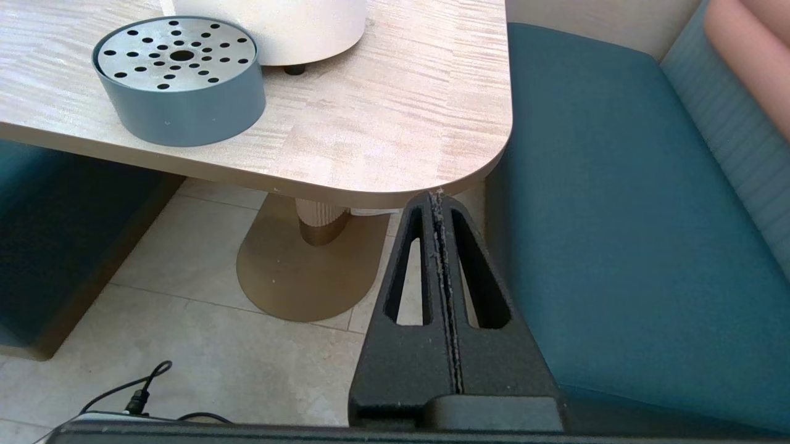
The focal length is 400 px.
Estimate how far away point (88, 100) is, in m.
0.342
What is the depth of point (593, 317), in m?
0.628
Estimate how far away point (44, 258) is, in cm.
78.3
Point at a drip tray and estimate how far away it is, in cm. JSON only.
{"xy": [179, 79], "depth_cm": 29.7}
